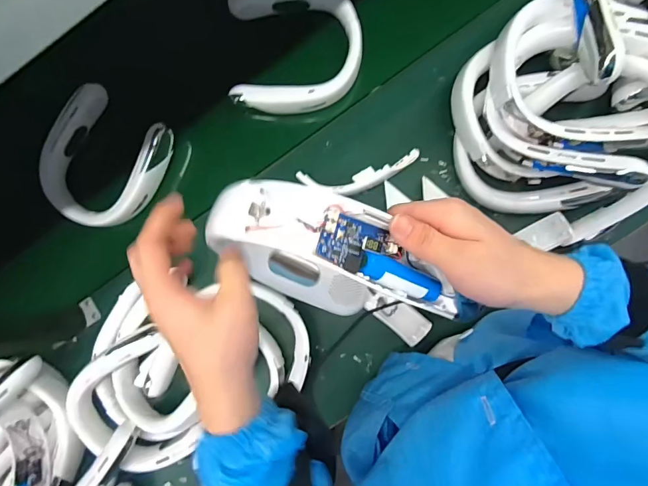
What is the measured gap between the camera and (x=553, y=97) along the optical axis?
52.4 centimetres

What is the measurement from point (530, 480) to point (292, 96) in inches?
22.06

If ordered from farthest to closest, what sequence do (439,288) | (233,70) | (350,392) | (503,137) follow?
(233,70) → (350,392) → (503,137) → (439,288)

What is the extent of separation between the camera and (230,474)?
264mm

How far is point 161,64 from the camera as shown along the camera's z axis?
0.748m

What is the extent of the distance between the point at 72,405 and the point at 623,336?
2.219 ft

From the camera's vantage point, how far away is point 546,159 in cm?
48.9

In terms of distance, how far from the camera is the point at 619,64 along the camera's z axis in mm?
434

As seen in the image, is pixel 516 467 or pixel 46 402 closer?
pixel 516 467

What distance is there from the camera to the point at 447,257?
0.254 m

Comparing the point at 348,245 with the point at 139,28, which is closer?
the point at 348,245

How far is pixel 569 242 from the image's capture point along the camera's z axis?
55.2 cm

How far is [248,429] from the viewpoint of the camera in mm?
268

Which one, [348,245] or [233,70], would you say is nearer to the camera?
[348,245]

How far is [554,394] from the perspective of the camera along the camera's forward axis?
279 millimetres

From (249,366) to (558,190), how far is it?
48.3 cm

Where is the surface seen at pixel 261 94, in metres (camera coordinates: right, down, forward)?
(-0.095, -0.226, 0.626)

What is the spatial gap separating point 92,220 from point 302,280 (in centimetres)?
44.8

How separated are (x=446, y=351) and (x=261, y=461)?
26.2 cm

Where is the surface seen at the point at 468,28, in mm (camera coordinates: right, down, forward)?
(225, -332, 633)

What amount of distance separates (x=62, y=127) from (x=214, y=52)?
0.312 meters

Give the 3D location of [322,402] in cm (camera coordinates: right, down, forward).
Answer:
(-0.2, 24.1, 60.6)

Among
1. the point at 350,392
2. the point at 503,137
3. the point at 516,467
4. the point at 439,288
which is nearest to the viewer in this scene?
the point at 516,467
